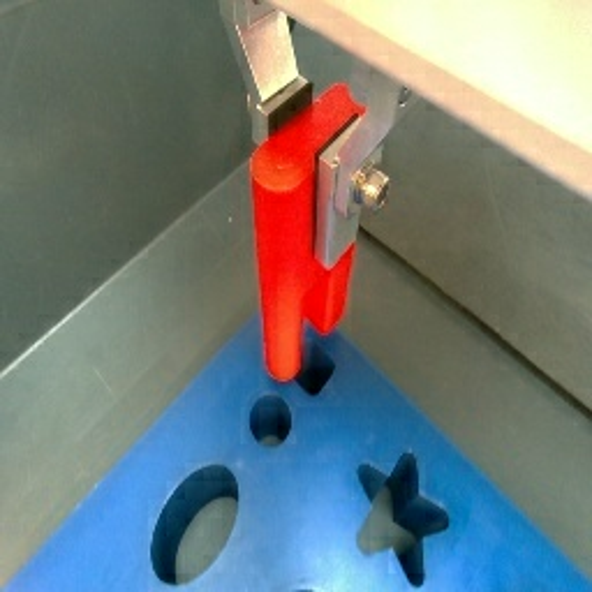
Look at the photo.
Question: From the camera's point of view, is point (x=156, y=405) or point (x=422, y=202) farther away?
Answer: point (x=422, y=202)

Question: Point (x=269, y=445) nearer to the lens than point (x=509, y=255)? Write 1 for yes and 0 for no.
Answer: 1

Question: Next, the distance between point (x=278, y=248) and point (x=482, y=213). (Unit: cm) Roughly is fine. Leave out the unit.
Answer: 21

